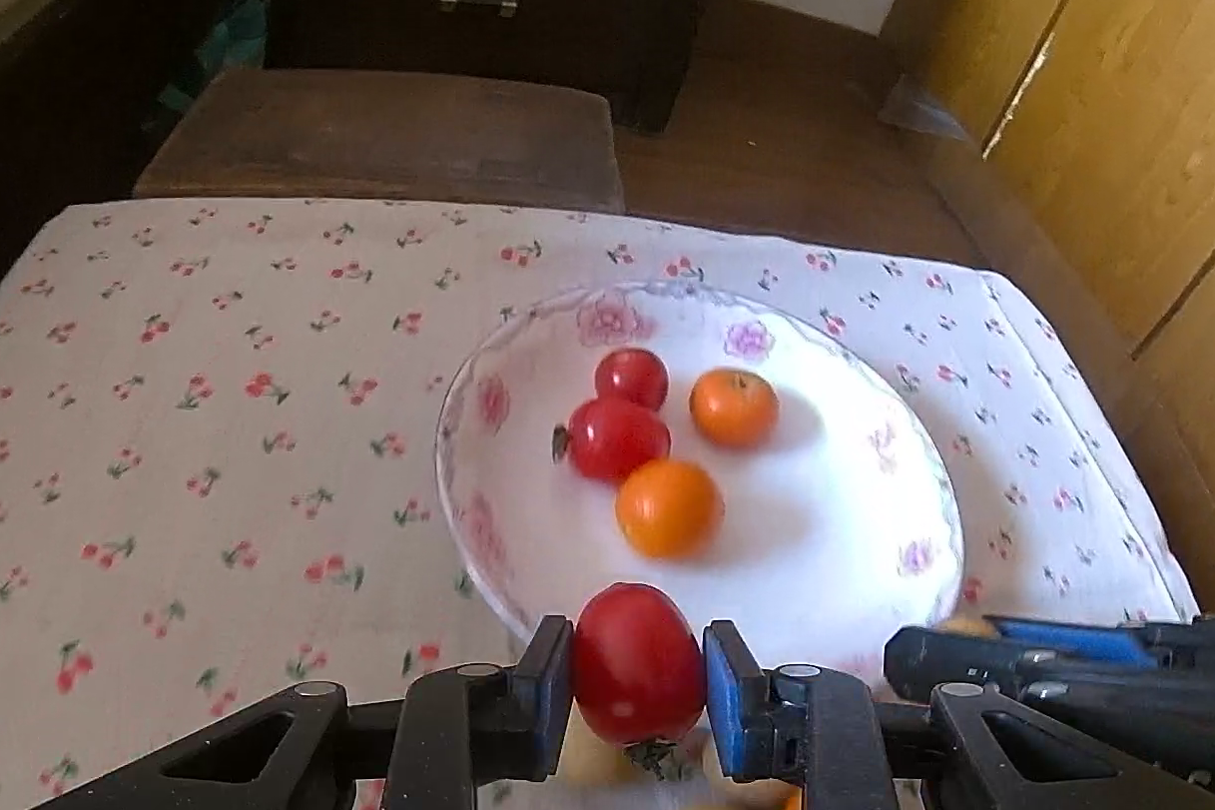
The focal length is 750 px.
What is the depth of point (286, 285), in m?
0.298
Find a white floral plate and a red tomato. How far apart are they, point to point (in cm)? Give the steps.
White floral plate: at (837, 545), depth ≈ 27.1 cm
Red tomato: at (637, 675), depth ≈ 13.6 cm
Offset in the image plane ≈ 7.4 cm
Depth offset = 27.1 - 13.6 = 13.5 cm
Distance = sqrt(offset in the image plane^2 + depth offset^2) = sqrt(7.4^2 + 13.5^2) = 15.4 cm
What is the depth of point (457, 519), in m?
0.211
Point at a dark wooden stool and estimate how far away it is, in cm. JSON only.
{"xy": [382, 135], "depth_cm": 38.3}
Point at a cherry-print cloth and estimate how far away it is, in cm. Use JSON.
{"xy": [155, 504], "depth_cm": 21.7}
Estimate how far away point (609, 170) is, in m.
0.409
